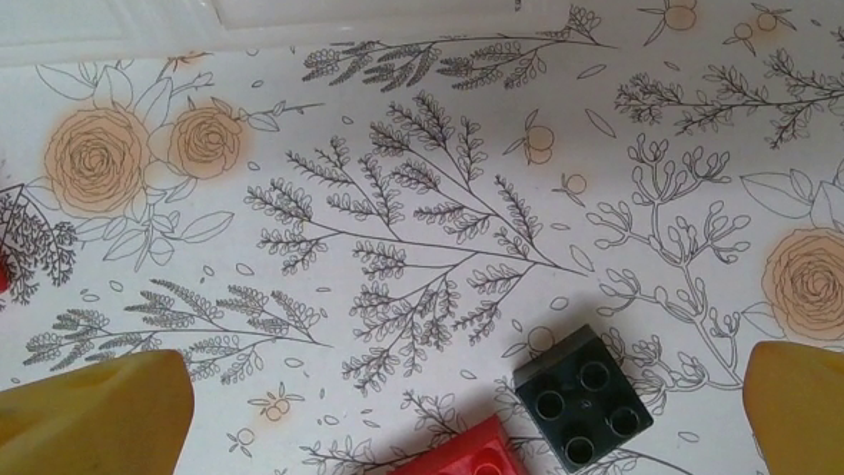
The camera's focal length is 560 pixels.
Horizontally in the photo, is the path from the square black four-stud brick near column 581, row 395 to the red plastic brick near column 451, row 471 to the right or to the left?
=> Left.
Retreating from the red plastic brick near column 451, row 471: gripper down or up in the image?
=> Up.
Assess: does a 10 cm forward motion of the gripper leave the fingertips short of the square black four-stud brick near column 581, row 395? Write 1 for yes and 0 for no.
=> 0
The square black four-stud brick near column 581, row 395 stays where it is. Does the red plastic brick near column 451, row 471 need to move up or down in the image to get there?
=> Up.
